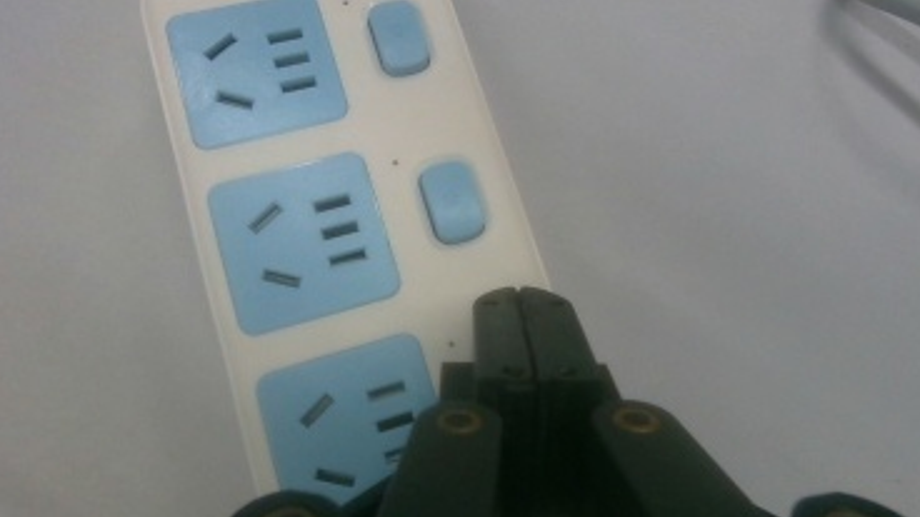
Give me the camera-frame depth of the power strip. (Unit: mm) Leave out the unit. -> 115
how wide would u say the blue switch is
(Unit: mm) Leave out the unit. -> 12
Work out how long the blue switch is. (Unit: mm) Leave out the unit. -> 18
